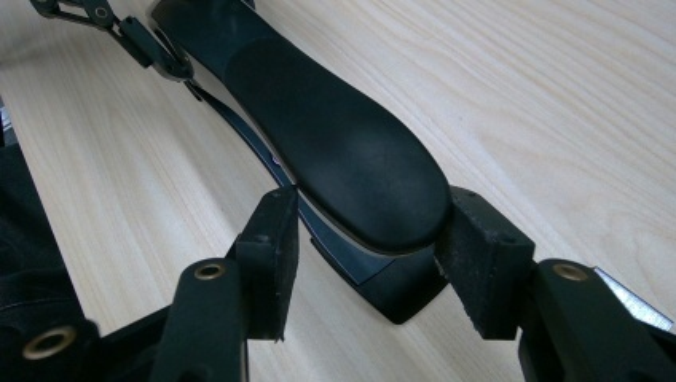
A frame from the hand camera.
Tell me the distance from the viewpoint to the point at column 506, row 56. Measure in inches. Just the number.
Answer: 8.6
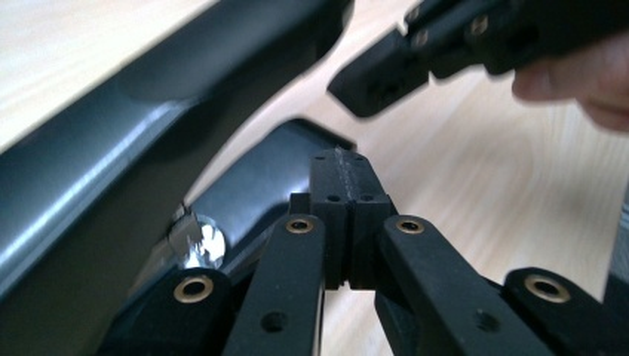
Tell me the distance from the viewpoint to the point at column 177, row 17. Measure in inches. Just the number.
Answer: 11.6
